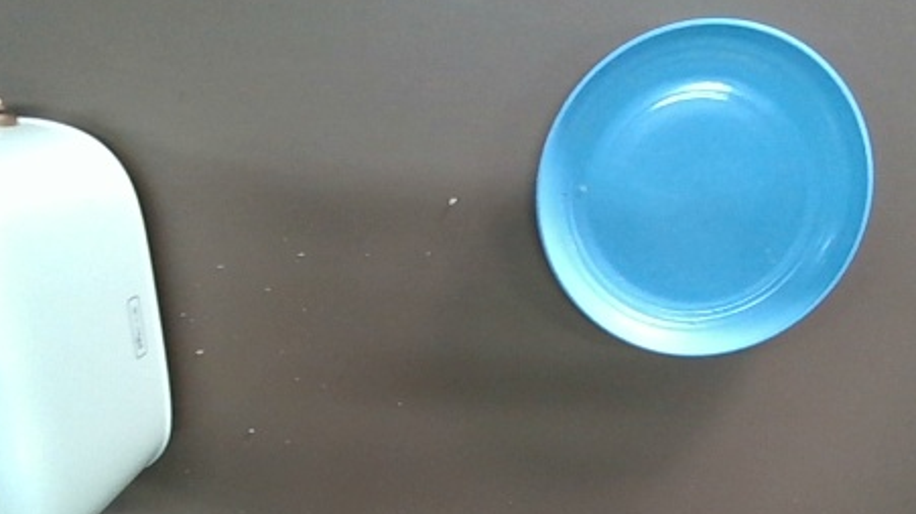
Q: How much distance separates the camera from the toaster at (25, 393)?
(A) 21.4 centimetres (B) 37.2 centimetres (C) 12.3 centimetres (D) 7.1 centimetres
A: B
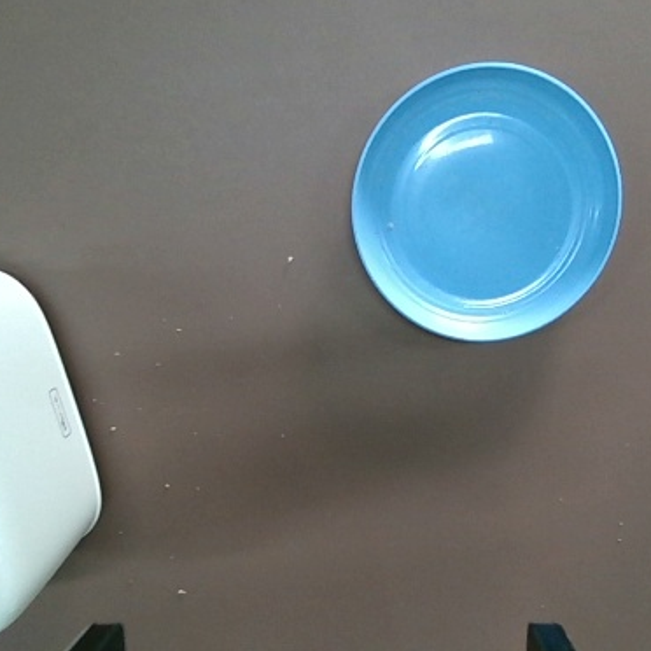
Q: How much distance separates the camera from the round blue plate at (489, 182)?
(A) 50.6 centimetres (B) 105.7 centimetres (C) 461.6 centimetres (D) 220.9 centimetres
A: A
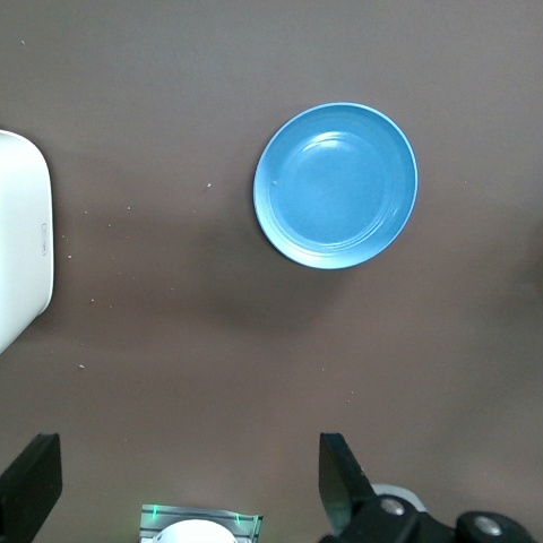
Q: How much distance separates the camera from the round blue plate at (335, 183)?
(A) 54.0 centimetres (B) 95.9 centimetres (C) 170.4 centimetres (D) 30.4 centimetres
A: A
